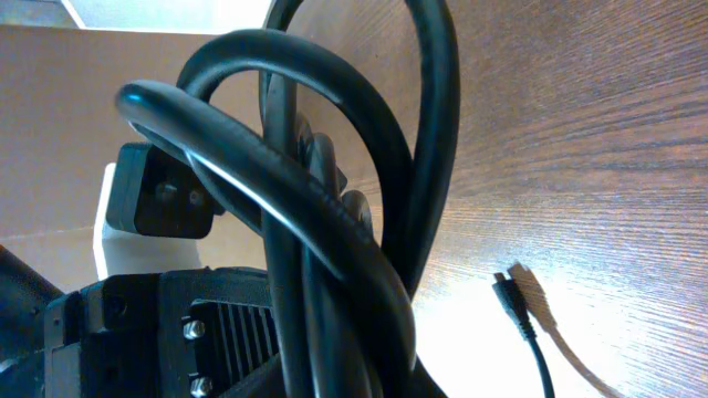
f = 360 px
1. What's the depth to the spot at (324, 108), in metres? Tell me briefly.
The estimated depth of the spot at (324, 108) from the camera is 0.529 metres.
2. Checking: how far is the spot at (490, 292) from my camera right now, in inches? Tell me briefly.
Looking through the camera, the spot at (490, 292) is about 10.4 inches away.
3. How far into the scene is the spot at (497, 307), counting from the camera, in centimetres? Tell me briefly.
From the viewpoint of this photo, the spot at (497, 307) is 25.8 centimetres away.
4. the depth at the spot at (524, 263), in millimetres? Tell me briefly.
Seen from the camera, the spot at (524, 263) lies at a depth of 232 millimetres.
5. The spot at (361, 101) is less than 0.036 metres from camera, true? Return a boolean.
false
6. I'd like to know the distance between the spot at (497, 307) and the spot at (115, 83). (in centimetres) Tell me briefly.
distance from the spot at (497, 307) to the spot at (115, 83) is roughly 82.9 centimetres
